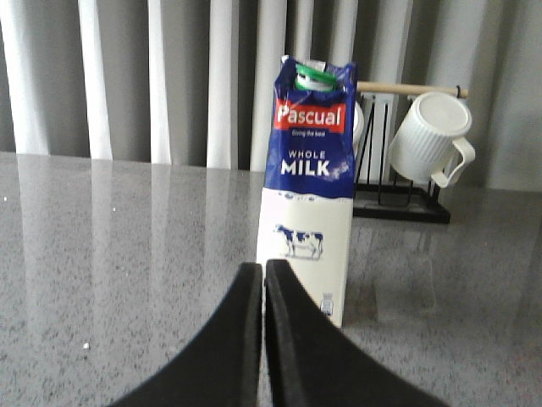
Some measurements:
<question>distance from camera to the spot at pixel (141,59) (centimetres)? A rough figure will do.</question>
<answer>Maybe 77 cm.</answer>
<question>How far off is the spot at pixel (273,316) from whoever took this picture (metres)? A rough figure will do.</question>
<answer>About 0.09 m from the camera.</answer>
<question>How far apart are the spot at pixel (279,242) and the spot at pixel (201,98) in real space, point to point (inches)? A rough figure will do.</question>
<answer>They're about 21 in apart.</answer>
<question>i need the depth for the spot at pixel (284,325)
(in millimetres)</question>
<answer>It's 80 mm away.</answer>
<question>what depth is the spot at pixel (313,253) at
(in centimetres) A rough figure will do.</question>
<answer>31 cm from the camera.</answer>
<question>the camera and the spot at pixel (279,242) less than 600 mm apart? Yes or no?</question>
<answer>yes</answer>
